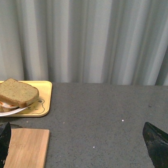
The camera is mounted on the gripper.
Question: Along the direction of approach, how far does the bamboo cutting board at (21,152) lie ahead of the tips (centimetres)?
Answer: 17.7cm

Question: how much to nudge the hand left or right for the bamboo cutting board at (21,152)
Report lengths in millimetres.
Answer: left by 100mm

